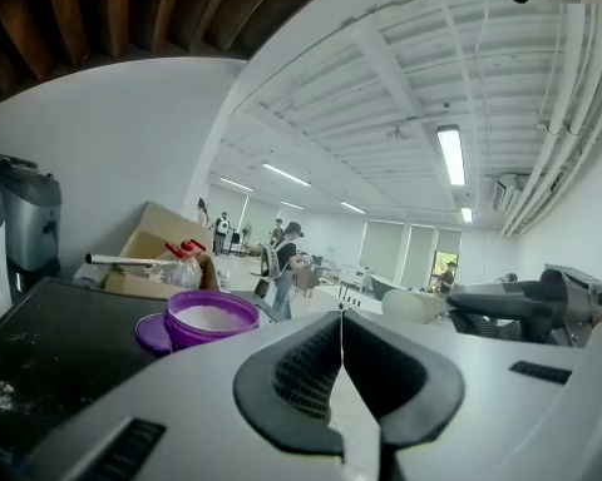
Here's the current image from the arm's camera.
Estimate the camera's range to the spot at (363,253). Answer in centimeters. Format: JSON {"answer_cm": 511.1}
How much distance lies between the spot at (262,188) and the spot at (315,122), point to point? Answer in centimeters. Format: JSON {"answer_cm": 329.7}
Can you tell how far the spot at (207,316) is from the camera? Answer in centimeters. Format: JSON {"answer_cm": 37.4}
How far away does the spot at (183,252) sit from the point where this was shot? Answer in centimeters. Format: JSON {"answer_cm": 84.8}
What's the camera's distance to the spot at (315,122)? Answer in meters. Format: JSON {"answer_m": 2.148}
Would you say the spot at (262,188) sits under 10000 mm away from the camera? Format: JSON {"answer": true}
